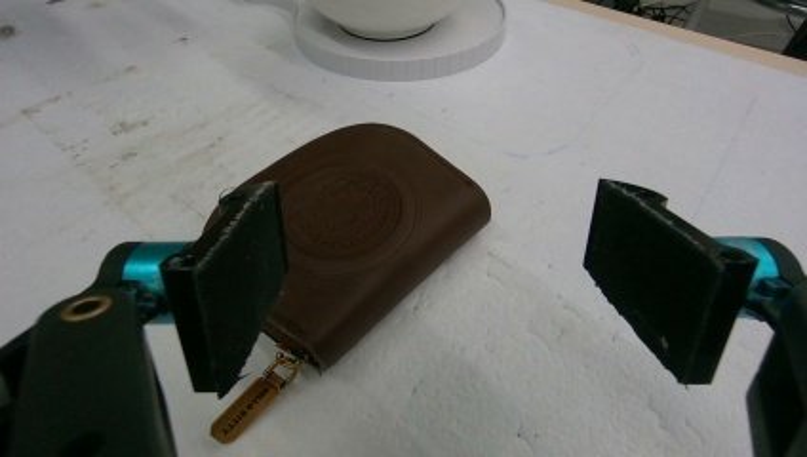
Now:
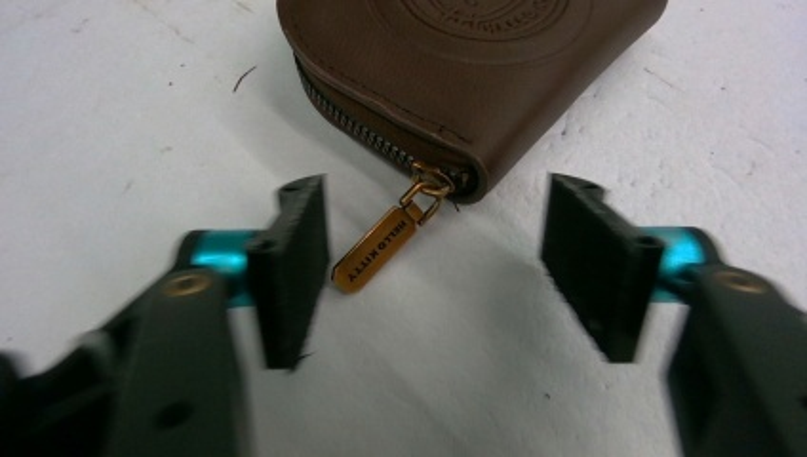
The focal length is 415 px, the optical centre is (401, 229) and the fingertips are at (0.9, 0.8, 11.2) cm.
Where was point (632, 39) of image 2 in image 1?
[469, 235]
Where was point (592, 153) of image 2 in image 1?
[434, 324]
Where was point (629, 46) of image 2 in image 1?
[468, 239]
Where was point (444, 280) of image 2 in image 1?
[298, 433]
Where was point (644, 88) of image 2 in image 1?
[485, 268]
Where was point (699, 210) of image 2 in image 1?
[511, 371]
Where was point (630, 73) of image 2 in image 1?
[476, 256]
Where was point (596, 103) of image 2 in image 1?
[445, 283]
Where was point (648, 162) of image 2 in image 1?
[477, 331]
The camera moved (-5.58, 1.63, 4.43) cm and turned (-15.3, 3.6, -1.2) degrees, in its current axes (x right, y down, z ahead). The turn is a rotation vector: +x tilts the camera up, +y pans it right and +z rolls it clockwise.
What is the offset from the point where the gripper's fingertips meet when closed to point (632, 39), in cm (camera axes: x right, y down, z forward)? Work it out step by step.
In image 1: (469, 235)
Lens distortion: small
With the camera's turn undone = (469, 235) rotated by (15.3, -3.6, 1.2) degrees = (445, 124)
Parallax in x = 445 - 632 = -187 px
Pixels from centre = 445 - 401 = 44 px
Depth = (focal length × move right - pixels from centre × move ahead) / parallax = (415 × (-5.58) - 44 × 4.43) / (-187) = (-2315.7 - 194.92) / (-187) = -2510.62 / (-187) = 13.4 cm
Right of the camera = (x - centre x) × depth / focal length = (632 - 401) × 13.4 / 415 = 7.5 cm
Down from the camera = (y - centre y) × depth / focal length = (39 - 229) × 13.4 / 415 = -6.1 cm
From the fingertips = (right, down, depth) - fingertips = (7.5, -6.1, 13.4) - (0.9, 0.8, 11.2) = (6.6, -6.9, 2.2) cm
Between the fingers? no
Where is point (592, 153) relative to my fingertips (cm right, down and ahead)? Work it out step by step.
In image 1: (434, 324)
Lens distortion: small
With the camera's turn undone = (434, 324) rotated by (15.3, -3.6, 1.2) degrees = (406, 212)
Parallax in x = 406 - 592 = -186 px
Pixels from centre = 406 - 401 = 5 px
Depth = (focal length × move right - pixels from centre × move ahead) / parallax = (415 × (-5.58) - 5 × 4.43) / (-186) = (-2315.7 - 22.15) / (-186) = -2337.85 / (-186) = 12.6 cm
Right of the camera = (x - centre x) × depth / focal length = (592 - 401) × 12.6 / 415 = 5.8 cm
Down from the camera = (y - centre y) × depth / focal length = (153 - 229) × 12.6 / 415 = -2.3 cm
From the fingertips = (right, down, depth) - fingertips = (5.8, -2.3, 12.6) - (0.9, 0.8, 11.2) = (4.9, -3.1, 1.4) cm
Between the fingers? no
